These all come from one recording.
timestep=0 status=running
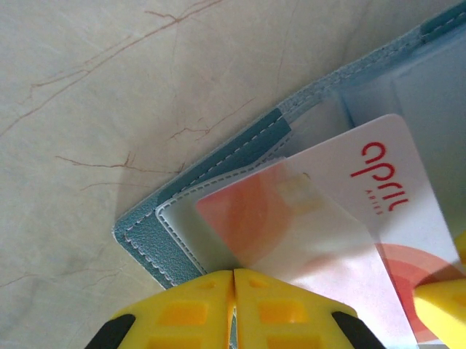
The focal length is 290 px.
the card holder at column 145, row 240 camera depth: 8.2 cm
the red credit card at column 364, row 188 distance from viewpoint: 7.6 cm
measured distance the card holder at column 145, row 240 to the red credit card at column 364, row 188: 6.2 cm
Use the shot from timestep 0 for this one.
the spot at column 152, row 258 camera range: 8.5 cm
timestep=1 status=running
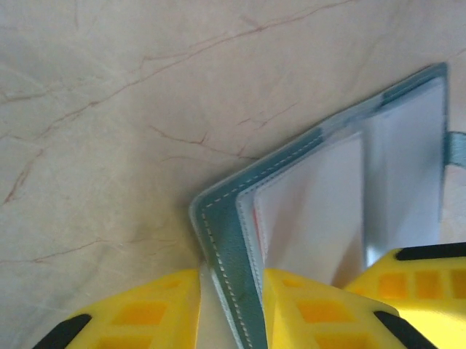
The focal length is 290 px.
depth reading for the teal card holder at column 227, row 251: 9.6 cm
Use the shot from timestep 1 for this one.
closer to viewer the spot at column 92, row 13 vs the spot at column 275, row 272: the spot at column 92, row 13
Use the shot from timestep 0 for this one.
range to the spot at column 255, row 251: 8.8 cm
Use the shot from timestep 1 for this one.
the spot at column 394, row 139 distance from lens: 13.6 cm
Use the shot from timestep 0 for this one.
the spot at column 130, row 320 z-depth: 6.1 cm
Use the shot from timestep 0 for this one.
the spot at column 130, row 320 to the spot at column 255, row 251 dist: 4.1 cm
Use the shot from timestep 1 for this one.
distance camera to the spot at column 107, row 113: 7.0 cm
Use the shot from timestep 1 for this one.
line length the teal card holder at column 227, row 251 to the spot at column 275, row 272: 1.8 cm
